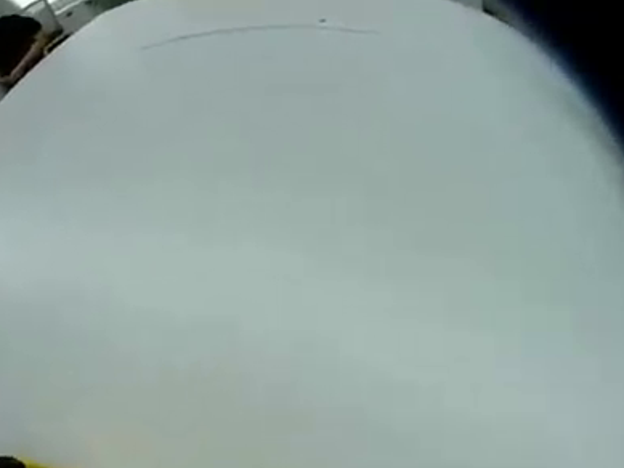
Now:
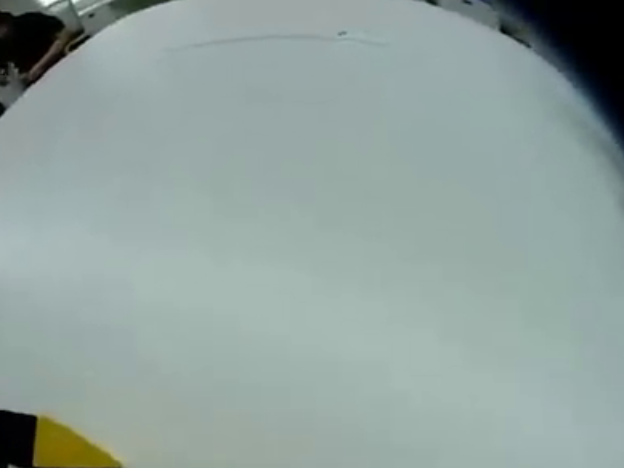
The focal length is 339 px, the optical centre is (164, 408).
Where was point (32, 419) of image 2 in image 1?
[21, 467]
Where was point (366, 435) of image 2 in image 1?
[357, 462]
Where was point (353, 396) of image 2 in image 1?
[344, 423]
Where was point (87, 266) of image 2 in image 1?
[69, 288]
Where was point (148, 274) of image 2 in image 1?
[130, 296]
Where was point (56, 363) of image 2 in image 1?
[45, 390]
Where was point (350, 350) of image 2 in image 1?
[340, 373]
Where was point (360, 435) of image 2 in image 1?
[350, 462]
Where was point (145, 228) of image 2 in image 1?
[125, 245]
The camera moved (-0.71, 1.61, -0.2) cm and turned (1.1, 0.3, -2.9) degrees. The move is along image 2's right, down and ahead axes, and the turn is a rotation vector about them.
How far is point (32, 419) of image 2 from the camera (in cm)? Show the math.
Same point in image 1: (21, 467)
Lens distortion: too large to triangulate
Estimated depth ≈ 12.3 cm
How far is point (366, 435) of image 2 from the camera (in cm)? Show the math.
Same point in image 1: (357, 462)
Lens distortion: too large to triangulate
Estimated depth ≈ 11.5 cm
